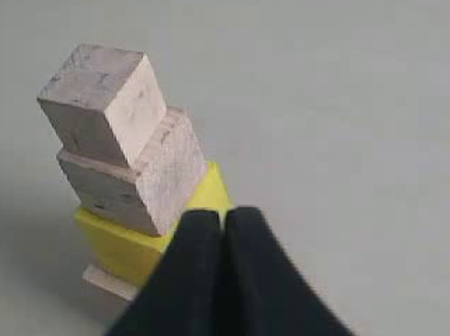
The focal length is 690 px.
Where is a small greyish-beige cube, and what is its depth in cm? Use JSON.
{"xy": [101, 102], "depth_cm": 31.0}
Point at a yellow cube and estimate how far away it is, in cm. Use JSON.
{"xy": [126, 252], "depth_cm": 37.8}
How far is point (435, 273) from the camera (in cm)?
45.7
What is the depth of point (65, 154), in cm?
34.9
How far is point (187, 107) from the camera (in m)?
0.61
